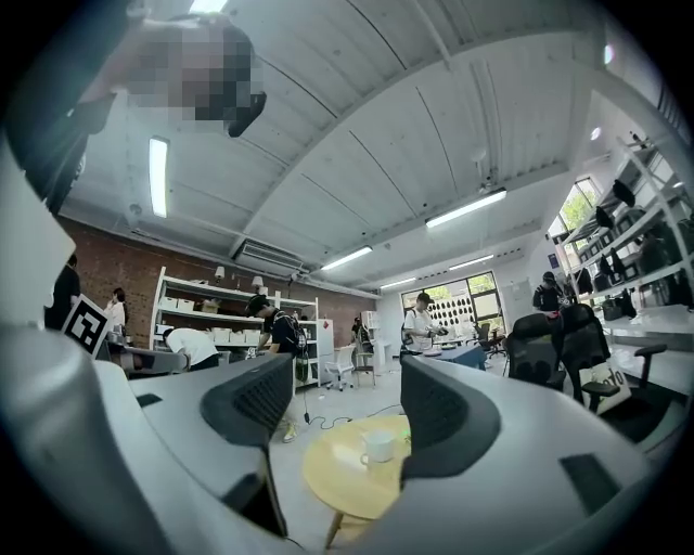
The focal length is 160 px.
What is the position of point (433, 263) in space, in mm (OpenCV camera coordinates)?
(2401, -291, 4157)

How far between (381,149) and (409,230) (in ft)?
4.900

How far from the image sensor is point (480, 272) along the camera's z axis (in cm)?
451.6

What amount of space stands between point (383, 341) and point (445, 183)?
5302mm

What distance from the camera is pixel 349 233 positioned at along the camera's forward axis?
304.0 cm

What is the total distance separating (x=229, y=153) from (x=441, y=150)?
2.358 m

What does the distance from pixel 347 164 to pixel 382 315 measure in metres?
5.680

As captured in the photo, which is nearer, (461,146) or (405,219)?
(461,146)

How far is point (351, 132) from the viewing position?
1.314m

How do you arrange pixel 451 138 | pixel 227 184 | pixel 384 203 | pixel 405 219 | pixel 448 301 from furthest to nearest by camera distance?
pixel 448 301 > pixel 405 219 > pixel 384 203 > pixel 227 184 > pixel 451 138

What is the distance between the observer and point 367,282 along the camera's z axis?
5409mm

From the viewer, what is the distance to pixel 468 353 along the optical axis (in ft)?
5.275

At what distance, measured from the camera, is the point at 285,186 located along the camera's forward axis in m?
1.675

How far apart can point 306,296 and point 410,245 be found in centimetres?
301.7

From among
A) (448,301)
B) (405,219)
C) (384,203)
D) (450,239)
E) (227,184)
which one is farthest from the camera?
(448,301)

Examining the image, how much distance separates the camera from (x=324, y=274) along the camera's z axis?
196.61 inches

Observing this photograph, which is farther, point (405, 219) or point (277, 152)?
point (405, 219)

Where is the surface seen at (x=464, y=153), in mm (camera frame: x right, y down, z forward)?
(1413, -1437, 1416)

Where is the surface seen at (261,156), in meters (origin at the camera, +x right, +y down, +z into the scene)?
(-0.910, -1.289, 1.447)

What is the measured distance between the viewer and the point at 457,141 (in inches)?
51.05

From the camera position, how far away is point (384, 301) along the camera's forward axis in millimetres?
6307

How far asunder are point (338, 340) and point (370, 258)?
2741 mm
